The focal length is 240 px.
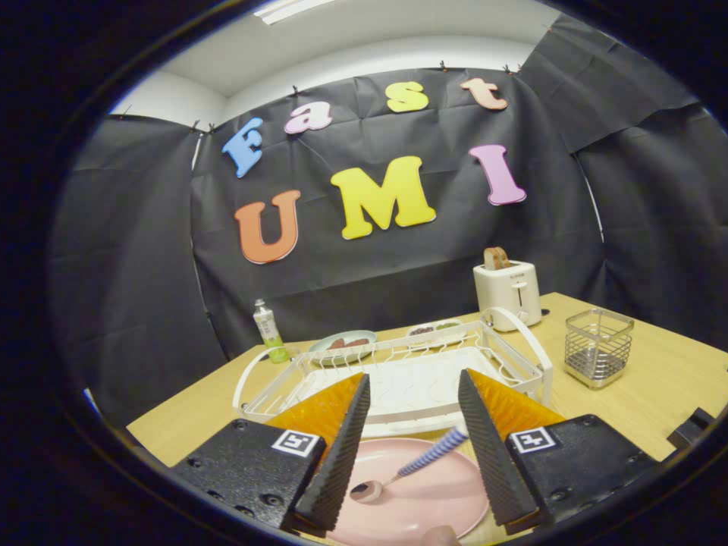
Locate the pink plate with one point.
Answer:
(438, 504)

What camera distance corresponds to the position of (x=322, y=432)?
0.079 m

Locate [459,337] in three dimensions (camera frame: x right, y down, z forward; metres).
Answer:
(0.219, 0.175, 0.521)

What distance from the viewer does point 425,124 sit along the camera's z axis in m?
0.817

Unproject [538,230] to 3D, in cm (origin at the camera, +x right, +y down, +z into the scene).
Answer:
(66.0, -19.7, 75.6)

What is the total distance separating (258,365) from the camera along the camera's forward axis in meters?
0.649

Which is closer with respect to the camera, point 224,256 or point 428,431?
point 428,431

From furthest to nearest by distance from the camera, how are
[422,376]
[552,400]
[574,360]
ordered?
[422,376], [574,360], [552,400]

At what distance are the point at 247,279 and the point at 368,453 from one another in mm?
900

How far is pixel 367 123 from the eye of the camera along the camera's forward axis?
33.18 inches

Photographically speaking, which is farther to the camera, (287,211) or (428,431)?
(287,211)

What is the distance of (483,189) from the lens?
31.15 inches

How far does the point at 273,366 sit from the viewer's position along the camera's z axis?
61.9cm

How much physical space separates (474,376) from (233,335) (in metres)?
1.085

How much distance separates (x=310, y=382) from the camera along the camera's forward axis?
43.5cm

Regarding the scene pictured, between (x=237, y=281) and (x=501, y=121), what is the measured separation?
4.530 ft

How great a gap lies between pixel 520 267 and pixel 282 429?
566 millimetres

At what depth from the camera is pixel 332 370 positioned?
479 mm
